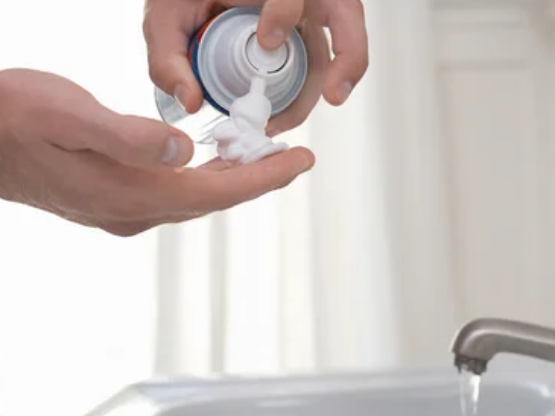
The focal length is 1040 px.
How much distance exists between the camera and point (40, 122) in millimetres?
397

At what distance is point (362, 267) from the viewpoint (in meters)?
1.63

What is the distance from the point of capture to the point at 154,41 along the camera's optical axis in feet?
1.93

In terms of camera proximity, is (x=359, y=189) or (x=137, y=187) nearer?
(x=137, y=187)

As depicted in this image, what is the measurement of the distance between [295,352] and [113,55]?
23.1 inches

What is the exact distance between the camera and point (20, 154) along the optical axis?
16.2 inches

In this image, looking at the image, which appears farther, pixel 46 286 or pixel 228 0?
pixel 46 286

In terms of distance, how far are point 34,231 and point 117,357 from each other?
0.26m

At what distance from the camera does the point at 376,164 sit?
1637 millimetres

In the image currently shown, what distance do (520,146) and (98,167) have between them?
1286 mm

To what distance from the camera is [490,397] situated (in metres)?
0.83

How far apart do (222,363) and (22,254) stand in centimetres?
41

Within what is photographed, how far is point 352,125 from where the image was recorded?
1656 mm

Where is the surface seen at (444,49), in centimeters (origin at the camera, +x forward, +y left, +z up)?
(165, -26, 25)

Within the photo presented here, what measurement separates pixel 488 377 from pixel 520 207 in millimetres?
815

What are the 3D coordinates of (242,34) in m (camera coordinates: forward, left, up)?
(0.54, 0.02, 0.09)

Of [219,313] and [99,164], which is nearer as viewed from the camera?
[99,164]

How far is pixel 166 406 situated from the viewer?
84 centimetres

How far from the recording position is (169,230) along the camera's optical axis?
1.67 m

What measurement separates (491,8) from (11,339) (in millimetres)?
957

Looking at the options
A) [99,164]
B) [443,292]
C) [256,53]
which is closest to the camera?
[99,164]

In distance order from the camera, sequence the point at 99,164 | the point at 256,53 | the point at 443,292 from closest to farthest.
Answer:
the point at 99,164
the point at 256,53
the point at 443,292

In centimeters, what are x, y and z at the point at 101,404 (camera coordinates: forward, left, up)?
(83, 14, -16)
